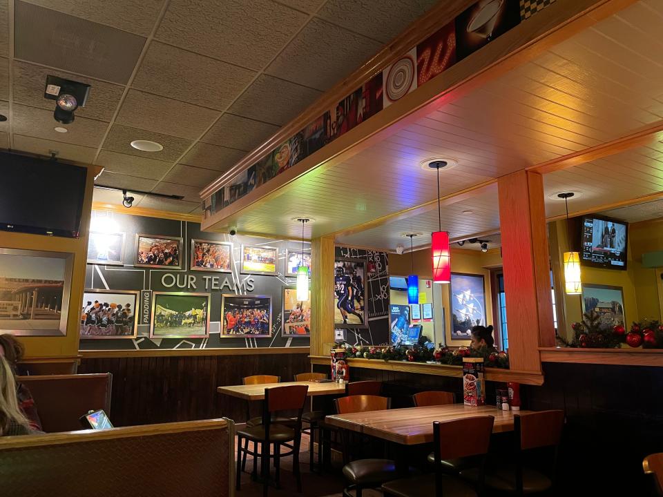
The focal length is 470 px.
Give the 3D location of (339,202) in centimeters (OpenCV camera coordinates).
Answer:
(8, -46, 475)

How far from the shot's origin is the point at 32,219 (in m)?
4.64

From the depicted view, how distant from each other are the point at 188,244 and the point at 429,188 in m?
4.10

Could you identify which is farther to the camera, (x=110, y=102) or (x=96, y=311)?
(x=96, y=311)

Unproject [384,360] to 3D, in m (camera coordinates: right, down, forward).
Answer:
(0.54, 1.16, 4.85)

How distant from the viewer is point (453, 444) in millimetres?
2512

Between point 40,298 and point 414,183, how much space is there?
389 cm

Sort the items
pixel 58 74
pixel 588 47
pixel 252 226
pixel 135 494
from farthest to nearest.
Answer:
pixel 252 226
pixel 58 74
pixel 588 47
pixel 135 494

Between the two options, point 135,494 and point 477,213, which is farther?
point 477,213

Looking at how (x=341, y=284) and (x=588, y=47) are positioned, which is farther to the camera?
(x=341, y=284)

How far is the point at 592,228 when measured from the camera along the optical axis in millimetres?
6633

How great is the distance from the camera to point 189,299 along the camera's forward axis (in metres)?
6.88

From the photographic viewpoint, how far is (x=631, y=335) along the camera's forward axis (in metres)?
2.87

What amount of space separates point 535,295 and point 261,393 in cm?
248

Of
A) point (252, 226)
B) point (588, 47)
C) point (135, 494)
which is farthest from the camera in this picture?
point (252, 226)

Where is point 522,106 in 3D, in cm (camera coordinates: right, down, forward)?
(111, -82, 273)

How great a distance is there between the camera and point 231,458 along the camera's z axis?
1.84m

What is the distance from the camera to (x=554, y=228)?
6680mm

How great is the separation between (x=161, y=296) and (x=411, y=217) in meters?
3.70

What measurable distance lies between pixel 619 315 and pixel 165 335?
6683 mm

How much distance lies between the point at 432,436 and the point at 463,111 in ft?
6.17

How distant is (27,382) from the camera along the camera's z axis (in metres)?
3.61

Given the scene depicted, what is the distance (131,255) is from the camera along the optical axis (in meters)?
6.62
